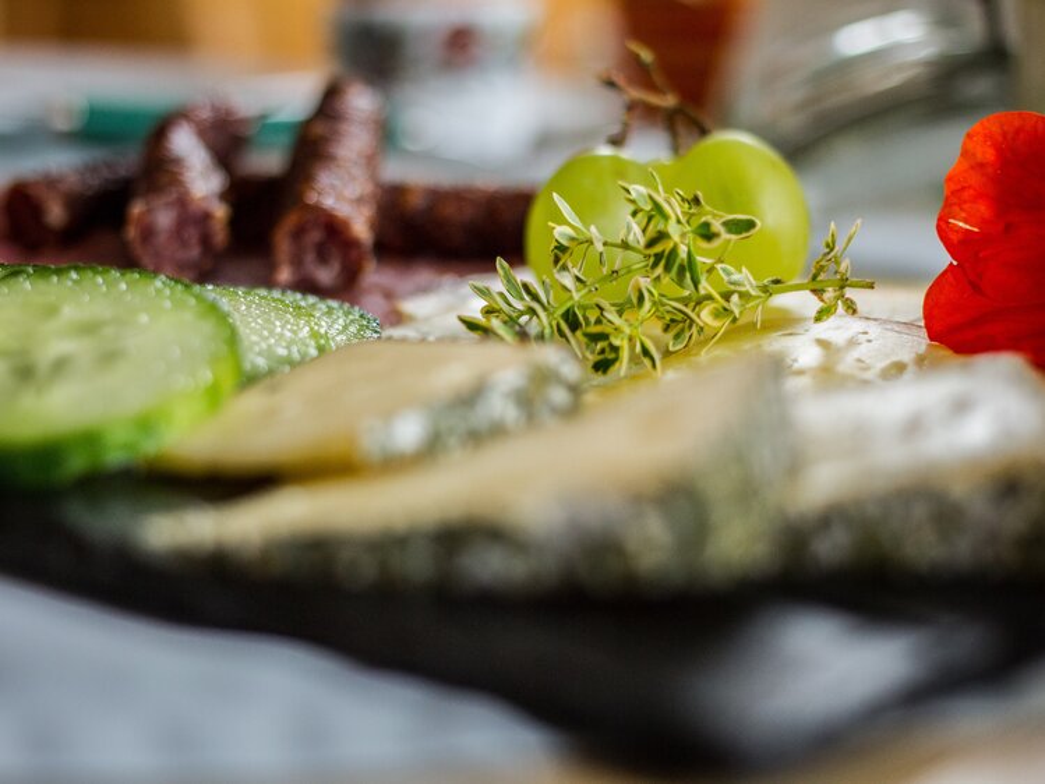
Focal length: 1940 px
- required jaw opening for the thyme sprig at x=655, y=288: 0.9 in
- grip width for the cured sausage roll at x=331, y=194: 0.6 in
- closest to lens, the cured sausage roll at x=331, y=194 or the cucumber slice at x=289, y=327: The cucumber slice
